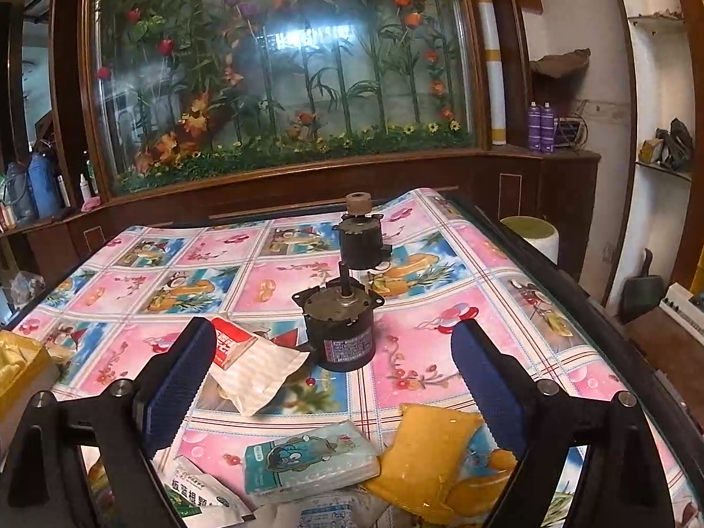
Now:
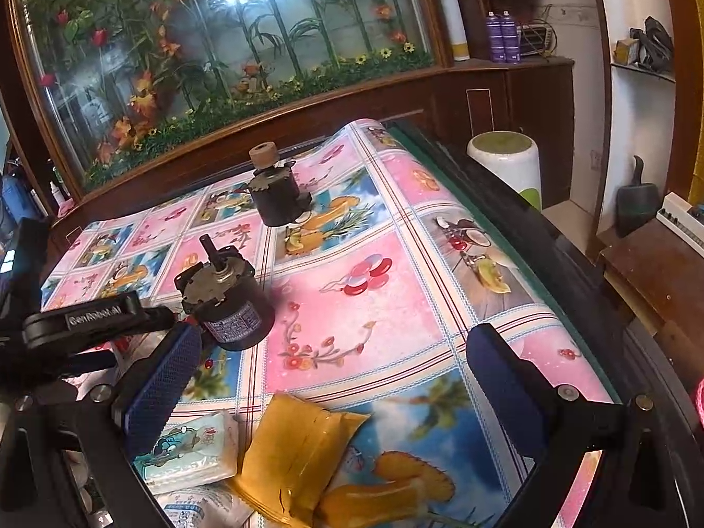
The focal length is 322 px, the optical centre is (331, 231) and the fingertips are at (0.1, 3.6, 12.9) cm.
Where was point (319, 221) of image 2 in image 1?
[401, 271]
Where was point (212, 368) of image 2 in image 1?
[316, 386]
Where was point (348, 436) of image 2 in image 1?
[468, 439]
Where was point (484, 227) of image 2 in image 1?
[543, 291]
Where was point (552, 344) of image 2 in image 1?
[605, 371]
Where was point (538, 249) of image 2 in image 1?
[583, 310]
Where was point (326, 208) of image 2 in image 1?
[405, 261]
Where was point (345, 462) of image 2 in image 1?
[465, 460]
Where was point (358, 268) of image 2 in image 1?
[448, 312]
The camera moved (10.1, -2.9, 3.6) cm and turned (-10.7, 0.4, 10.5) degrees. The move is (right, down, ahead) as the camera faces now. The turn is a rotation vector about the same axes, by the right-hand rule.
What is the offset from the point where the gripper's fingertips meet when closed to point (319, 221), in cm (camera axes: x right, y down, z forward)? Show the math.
Match in image 1: (401, 271)
Lens distortion: small
Without the rotation = (401, 271) rotated by (10.7, -0.4, -10.5) degrees = (399, 198)
Parallax in x = 399 - 319 = 80 px
Pixels from centre = 399 - 331 = 68 px
Depth = (focal length * move right - pixels from centre * move ahead) / parallax = (322 * 10.1 - 68 * 3.6) / 80 = (3252.2 - 244.8) / 80 = 3007.4 / 80 = 37.6 cm
Right of the camera = (x - centre x) * depth / focal length = (319 - 331) * 37.6 / 322 = -1.4 cm
Down from the camera = (y - centre y) * depth / focal length = (221 - 231) * 37.6 / 322 = -1.2 cm
Offset = (right, down, depth) - fingertips = (-1.4, -1.2, 37.6) - (0.1, 3.6, 12.9) = (-1.5, -4.8, 24.7) cm
Between the fingers? no
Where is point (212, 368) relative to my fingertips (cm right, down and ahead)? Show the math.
Match in image 1: (316, 386)
Lens distortion: too large to triangulate
Depth by eye ≈ 23.1 cm
Right of the camera ≈ -9.6 cm
Down from the camera ≈ 11.1 cm
Offset = (right, down, depth) - fingertips = (-9.6, 11.1, 23.1) - (0.1, 3.6, 12.9) = (-9.7, 7.5, 10.2) cm
Between the fingers? no
